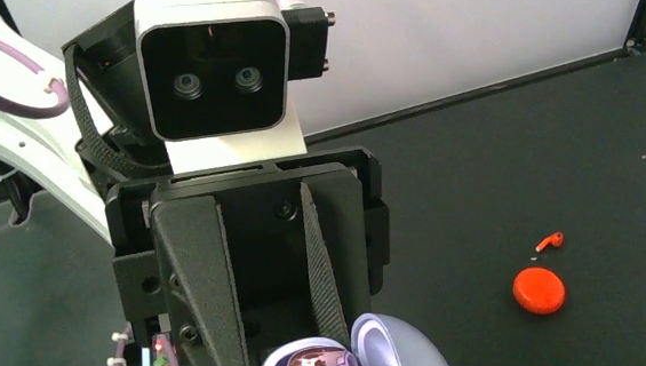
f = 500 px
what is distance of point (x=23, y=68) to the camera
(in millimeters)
Point (x=23, y=68) sits about 341mm away.
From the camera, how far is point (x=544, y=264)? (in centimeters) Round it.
Around 55cm.
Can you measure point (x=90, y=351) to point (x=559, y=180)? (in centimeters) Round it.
It comes to 59cm.
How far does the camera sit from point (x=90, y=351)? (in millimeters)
540mm from the camera.
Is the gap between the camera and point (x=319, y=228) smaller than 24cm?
yes
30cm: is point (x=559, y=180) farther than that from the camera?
yes
